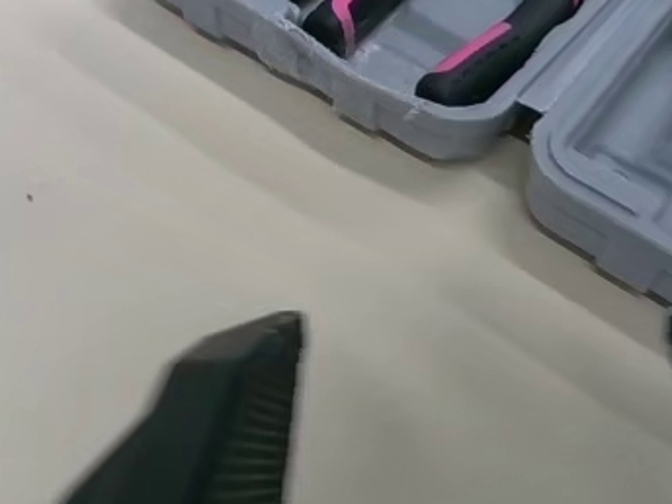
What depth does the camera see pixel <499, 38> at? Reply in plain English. In this image, the depth of pixel <499, 38> is roughly 0.194 meters.
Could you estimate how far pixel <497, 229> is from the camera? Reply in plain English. From where the picture was taken, pixel <497, 229> is about 0.182 meters away.
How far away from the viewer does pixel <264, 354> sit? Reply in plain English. Pixel <264, 354> has a depth from the camera of 0.091 meters.
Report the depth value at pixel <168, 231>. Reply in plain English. The estimated depth of pixel <168, 231> from the camera is 0.180 meters.
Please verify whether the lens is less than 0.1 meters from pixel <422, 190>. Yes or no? no
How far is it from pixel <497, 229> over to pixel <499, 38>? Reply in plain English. Pixel <497, 229> and pixel <499, 38> sit about 0.051 meters from each other.
